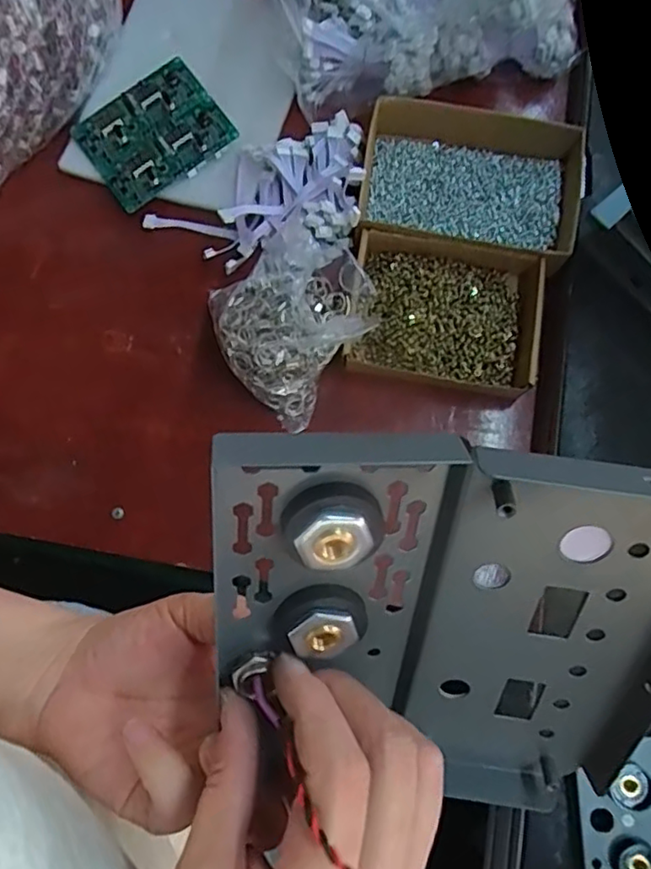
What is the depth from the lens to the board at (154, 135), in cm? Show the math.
Opposite edges: (99, 175), (211, 96)
True size across the view ≈ 14.0 cm
Size in pixels = √((211 - 99)² + (175 - 96)²) = 137 px
Focal length ≈ 610 px
Depth = focal length · true size / size in pixels = 610 · 14.0 / 137 = 62.3 cm
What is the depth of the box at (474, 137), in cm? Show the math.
Opposite edges: (365, 162), (581, 202)
True size across the view ≈ 22.2 cm
Size in pixels = √((581 - 365)² + (202 - 162)²) = 220 px
Depth = focal length · true size / size in pixels = 610 · 22.2 / 220 = 61.6 cm
